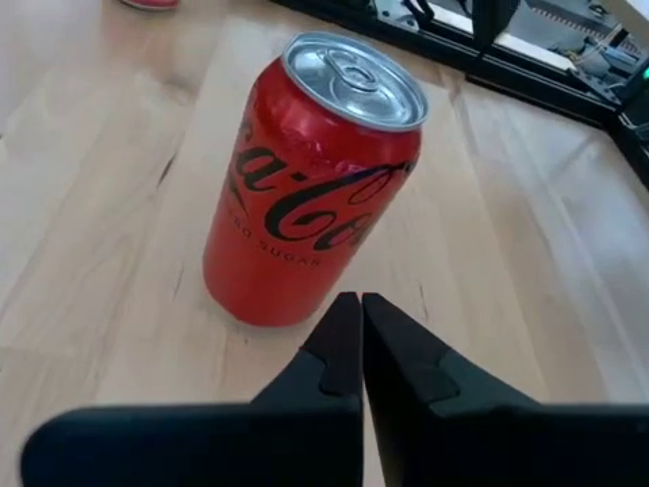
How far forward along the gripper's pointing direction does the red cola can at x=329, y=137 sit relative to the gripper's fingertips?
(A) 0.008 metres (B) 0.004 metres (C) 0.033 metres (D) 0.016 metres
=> C
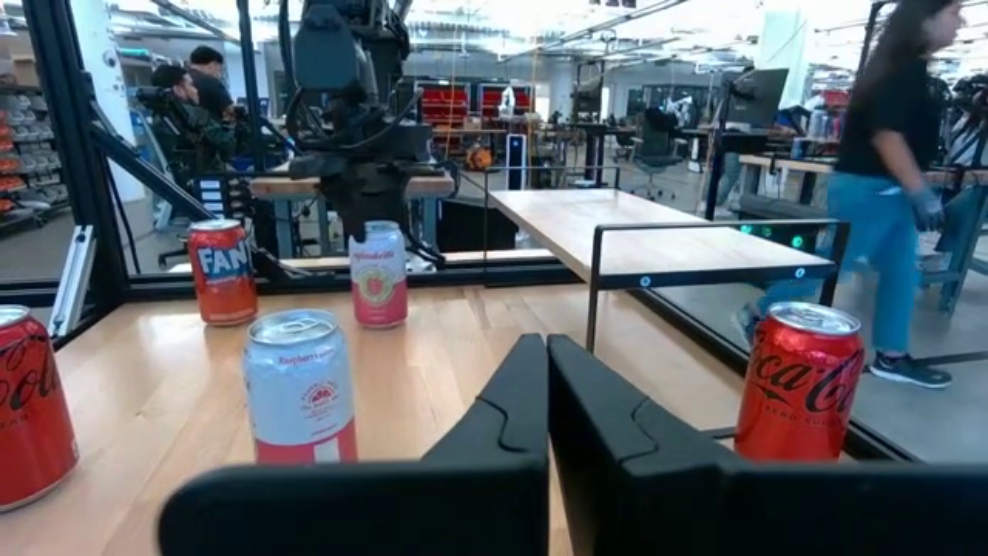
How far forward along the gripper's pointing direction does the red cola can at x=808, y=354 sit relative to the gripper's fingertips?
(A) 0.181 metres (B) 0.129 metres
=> A
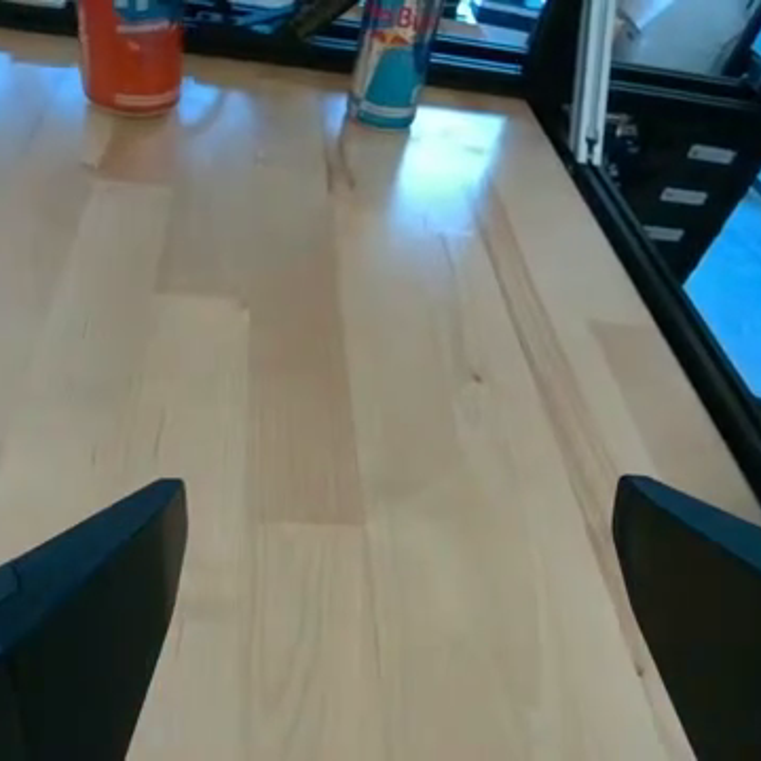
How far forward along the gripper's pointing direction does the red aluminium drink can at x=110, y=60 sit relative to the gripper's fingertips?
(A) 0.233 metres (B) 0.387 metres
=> B
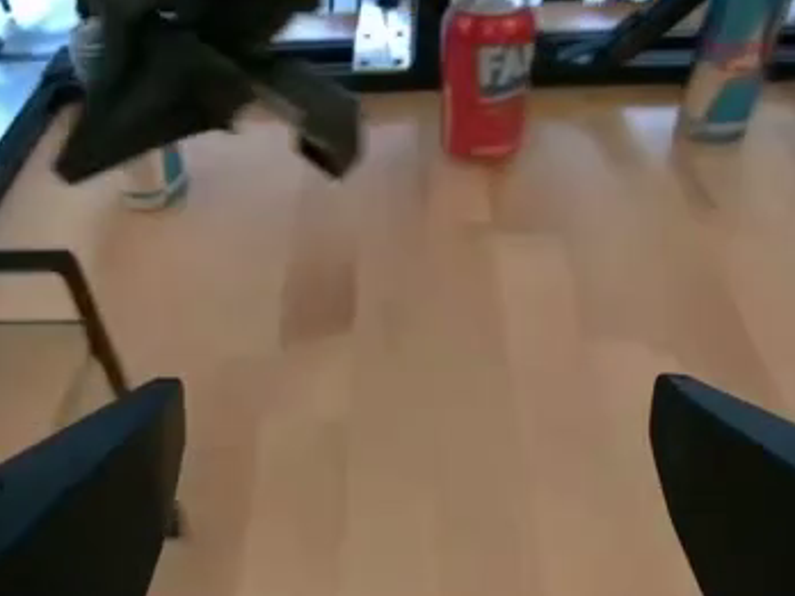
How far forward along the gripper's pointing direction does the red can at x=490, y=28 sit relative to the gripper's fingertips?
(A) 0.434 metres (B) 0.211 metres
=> A
